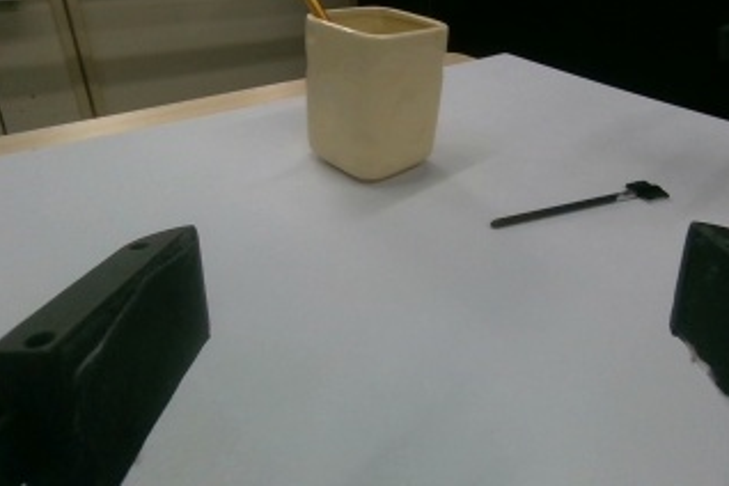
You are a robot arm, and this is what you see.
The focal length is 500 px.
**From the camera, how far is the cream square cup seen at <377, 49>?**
31.8 cm

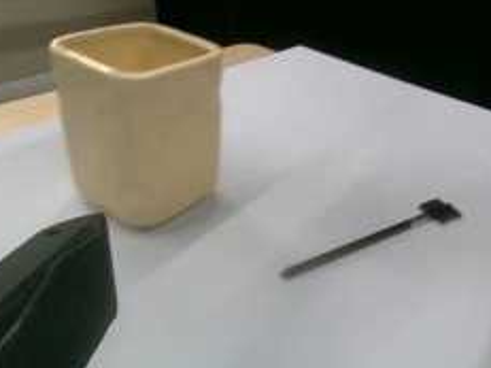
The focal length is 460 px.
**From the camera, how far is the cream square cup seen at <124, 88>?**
24.6 cm

